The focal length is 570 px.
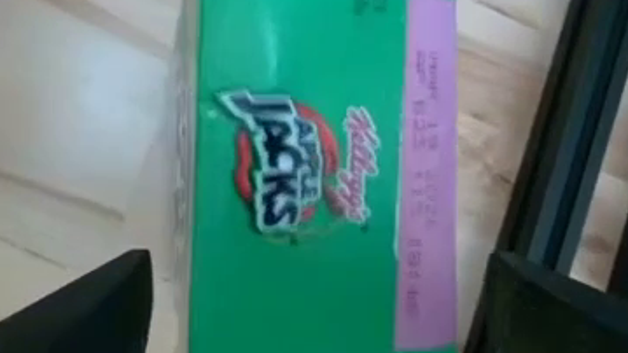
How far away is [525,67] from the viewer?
0.770 feet

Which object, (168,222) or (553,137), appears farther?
(553,137)

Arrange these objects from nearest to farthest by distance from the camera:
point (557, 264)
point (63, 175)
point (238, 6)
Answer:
point (238, 6)
point (63, 175)
point (557, 264)

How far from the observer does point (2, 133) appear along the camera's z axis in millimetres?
180

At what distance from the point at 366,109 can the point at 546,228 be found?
0.159m

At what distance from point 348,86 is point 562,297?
4.4cm

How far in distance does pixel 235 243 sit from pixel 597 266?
0.198m

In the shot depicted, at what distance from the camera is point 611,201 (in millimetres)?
236

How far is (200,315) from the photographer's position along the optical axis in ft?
0.253

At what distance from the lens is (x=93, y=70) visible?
0.621 feet

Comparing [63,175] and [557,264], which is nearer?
[63,175]

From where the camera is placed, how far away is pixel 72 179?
7.33 inches

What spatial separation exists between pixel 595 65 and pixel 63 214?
20.3 cm

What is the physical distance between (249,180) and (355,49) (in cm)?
2.4

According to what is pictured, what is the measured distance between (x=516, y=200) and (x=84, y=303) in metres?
0.187

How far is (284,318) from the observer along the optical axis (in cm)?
8.0

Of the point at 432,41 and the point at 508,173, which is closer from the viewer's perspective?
the point at 432,41

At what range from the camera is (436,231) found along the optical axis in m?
0.087

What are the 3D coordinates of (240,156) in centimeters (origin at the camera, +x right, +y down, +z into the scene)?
(-1.0, -0.3, 7.8)

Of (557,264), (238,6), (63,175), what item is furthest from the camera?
(557,264)

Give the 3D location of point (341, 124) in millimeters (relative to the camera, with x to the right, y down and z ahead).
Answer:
(4, -7, 81)

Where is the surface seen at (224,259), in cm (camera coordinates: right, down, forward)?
(-1.2, 1.1, 7.8)

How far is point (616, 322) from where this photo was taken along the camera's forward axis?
0.077m
